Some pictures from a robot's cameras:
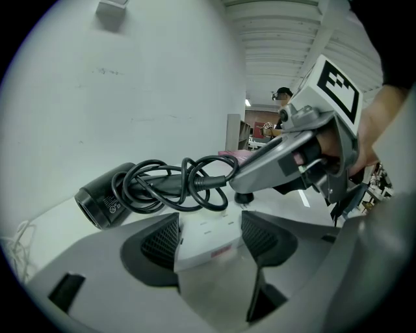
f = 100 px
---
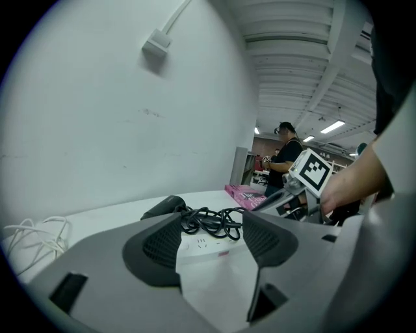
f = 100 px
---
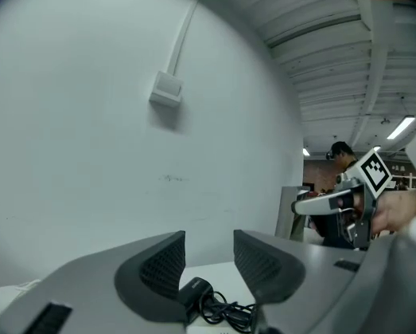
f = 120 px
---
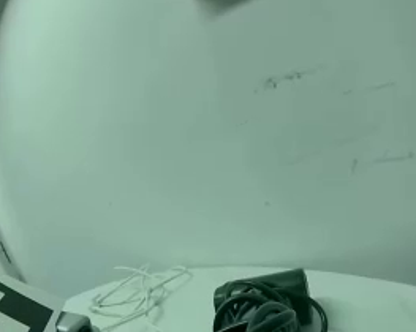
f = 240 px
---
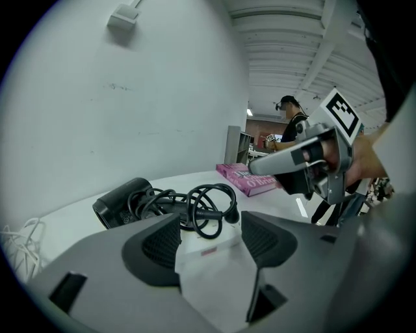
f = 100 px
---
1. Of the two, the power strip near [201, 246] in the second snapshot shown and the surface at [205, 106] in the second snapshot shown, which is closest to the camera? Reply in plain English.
The power strip near [201, 246] in the second snapshot shown and the surface at [205, 106] in the second snapshot shown differ in depth, and the closer of them is the power strip near [201, 246] in the second snapshot shown.
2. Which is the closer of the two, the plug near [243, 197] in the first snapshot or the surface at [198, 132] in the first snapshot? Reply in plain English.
For the plug near [243, 197] in the first snapshot versus the surface at [198, 132] in the first snapshot, closer to the camera is the plug near [243, 197] in the first snapshot.
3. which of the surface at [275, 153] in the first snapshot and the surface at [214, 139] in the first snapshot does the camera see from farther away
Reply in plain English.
Of the surface at [275, 153] in the first snapshot and the surface at [214, 139] in the first snapshot, the one sitting further away is the surface at [214, 139] in the first snapshot.
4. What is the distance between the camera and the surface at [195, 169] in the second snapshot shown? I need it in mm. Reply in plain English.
The surface at [195, 169] in the second snapshot shown appears at a camera distance of 578 millimetres.
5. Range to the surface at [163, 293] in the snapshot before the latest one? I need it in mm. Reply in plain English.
The surface at [163, 293] in the snapshot before the latest one appears at a camera distance of 446 millimetres.
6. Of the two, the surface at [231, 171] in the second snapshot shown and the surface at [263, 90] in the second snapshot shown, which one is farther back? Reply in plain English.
Seen from the camera, of the surface at [231, 171] in the second snapshot shown and the surface at [263, 90] in the second snapshot shown the further one is the surface at [263, 90] in the second snapshot shown.
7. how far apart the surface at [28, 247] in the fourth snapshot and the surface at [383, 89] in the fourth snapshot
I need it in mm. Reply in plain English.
The estimated distance from the surface at [383, 89] in the fourth snapshot to the surface at [28, 247] in the fourth snapshot is 1929 millimetres.
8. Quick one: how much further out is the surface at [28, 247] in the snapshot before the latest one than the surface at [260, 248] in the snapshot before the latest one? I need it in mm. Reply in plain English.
Along the optical axis, the surface at [28, 247] in the snapshot before the latest one is offset behind the surface at [260, 248] in the snapshot before the latest one by 980 millimetres.
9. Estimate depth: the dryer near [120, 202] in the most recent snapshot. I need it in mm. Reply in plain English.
The dryer near [120, 202] in the most recent snapshot is at a depth of 121 millimetres.
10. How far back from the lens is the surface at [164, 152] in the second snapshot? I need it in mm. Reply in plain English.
Along the camera's viewing axis, the surface at [164, 152] in the second snapshot is 377 millimetres out.
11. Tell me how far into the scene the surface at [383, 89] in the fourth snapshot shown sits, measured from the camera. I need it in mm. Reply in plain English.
The surface at [383, 89] in the fourth snapshot shown has a depth from the camera of 284 millimetres.
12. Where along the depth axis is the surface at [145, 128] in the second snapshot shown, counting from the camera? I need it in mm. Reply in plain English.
The depth at the surface at [145, 128] in the second snapshot shown is 291 millimetres.
